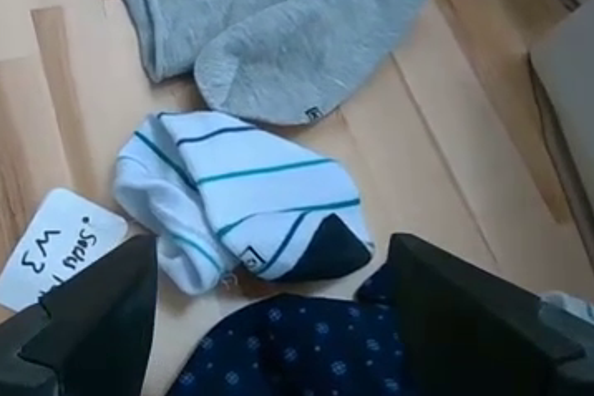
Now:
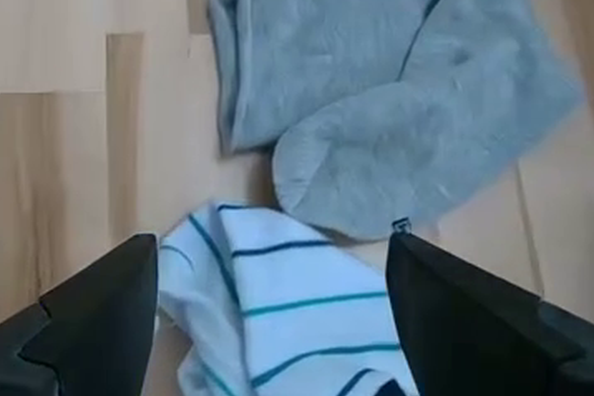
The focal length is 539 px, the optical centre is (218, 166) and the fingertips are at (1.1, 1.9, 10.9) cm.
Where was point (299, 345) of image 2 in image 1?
[251, 205]
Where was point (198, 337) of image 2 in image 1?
[164, 214]
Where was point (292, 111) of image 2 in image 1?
[203, 39]
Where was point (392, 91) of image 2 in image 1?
[279, 9]
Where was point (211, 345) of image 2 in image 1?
[177, 217]
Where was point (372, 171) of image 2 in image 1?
[280, 79]
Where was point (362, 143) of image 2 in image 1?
[266, 56]
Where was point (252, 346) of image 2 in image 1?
[210, 206]
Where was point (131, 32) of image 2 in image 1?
[51, 6]
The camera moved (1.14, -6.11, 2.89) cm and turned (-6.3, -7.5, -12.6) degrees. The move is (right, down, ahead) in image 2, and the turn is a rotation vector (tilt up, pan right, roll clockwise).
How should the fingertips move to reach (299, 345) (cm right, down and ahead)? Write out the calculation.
Match in image 1: (251, 205)
Lens distortion: small
Corrected for the turn = (251, 205) rotated by (6.3, 7.5, 12.6) degrees = (319, 160)
Parallax in y = 160 - 345 = -185 px
Pixels from centre = 160 - 166 = -6 px
Depth = (focal length * move down - pixels from centre * move ahead) / parallax = (539 * (-6.11) - (-6) * 2.89) / (-185) = (-3293.29 - (-17.34)) / (-185) = -3275.95 / (-185) = 17.7 cm
Right of the camera = (x - centre x) * depth / focal length = (299 - 218) * 17.7 / 539 = 2.7 cm
Down from the camera = (y - centre y) * depth / focal length = (345 - 166) * 17.7 / 539 = 5.9 cm
From the fingertips = (right, down, depth) - fingertips = (2.7, 5.9, 17.7) - (1.1, 1.9, 10.9) = (1.6, 4.0, 6.8) cm
Would the fingertips close on that exact spot? no
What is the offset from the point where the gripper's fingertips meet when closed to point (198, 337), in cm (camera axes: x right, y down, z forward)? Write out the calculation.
Match in image 1: (164, 214)
Lens distortion: small
Corrected for the turn = (164, 214) rotated by (6.3, 7.5, 12.6) degrees = (232, 150)
Parallax in y = 150 - 337 = -187 px
Pixels from centre = 150 - 166 = -16 px
Depth = (focal length * move down - pixels from centre * move ahead) / parallax = (539 * (-6.11) - (-16) * 2.89) / (-187) = (-3293.29 - (-46.24)) / (-187) = -3247.05 / (-187) = 17.4 cm
Right of the camera = (x - centre x) * depth / focal length = (198 - 218) * 17.4 / 539 = -0.6 cm
Down from the camera = (y - centre y) * depth / focal length = (337 - 166) * 17.4 / 539 = 5.5 cm
From the fingertips = (right, down, depth) - fingertips = (-0.6, 5.5, 17.4) - (1.1, 1.9, 10.9) = (-1.7, 3.6, 6.5) cm
Would the fingertips close on that exact spot? no
